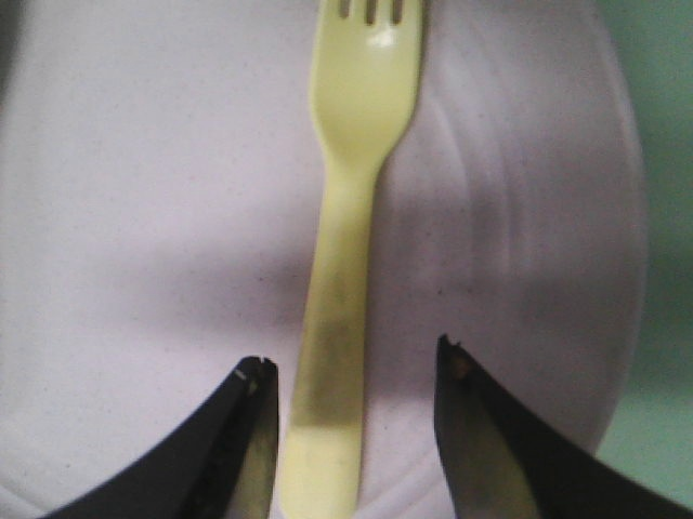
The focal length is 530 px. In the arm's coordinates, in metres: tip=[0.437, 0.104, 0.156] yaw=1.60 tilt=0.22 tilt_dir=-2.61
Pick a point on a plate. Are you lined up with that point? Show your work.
Plate: at (162, 162)
Going straight down, the gripper lands at: (366, 350)
Error right in the picture ≈ -0.055 m
Error up in the picture ≈ 0.051 m
Picture right, in the arm's axes = (cos(yaw), sin(yaw)) = (cos(1.60), sin(1.60)) = (-0.029, 1.000)
Picture up, in the arm's axes = (-sin(yaw), cos(yaw)) = (-1.000, -0.029)
Move = error right × picture right + error up × picture up = -0.055 × (-0.029, 1.000) + 0.051 × (-1.000, -0.029) = (-0.049, -0.056) m
Goal = tip + move = (0.437, 0.104) + (-0.049, -0.056) = (0.388, 0.048) m
Distance to move = √((-0.049)² + (-0.056)²) = 0.074 m
Lined up (within 0.02 m)? 0.074 ≥ 0.02, so no
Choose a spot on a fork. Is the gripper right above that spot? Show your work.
Fork: at (366, 54)
Going straight down, the gripper lands at: (366, 350)
Error right in the picture ≈ 0.001 m
Error up in the picture ≈ 0.076 m
Picture right, in the arm's axes = (cos(yaw), sin(yaw)) = (cos(1.60), sin(1.60)) = (-0.029, 1.000)
Picture up, in the arm's axes = (-sin(yaw), cos(yaw)) = (-1.000, -0.029)
Move = error right × picture right + error up × picture up = 0.001 × (-0.029, 1.000) + 0.076 × (-1.000, -0.029) = (-0.076, -0.001) m
Goal = tip + move = (0.437, 0.104) + (-0.076, -0.001) = (0.361, 0.103) m
Distance to move = √((-0.076)² + (-0.001)²) = 0.076 m
Lined up (within 0.02 m)? 0.076 ≥ 0.02, so no
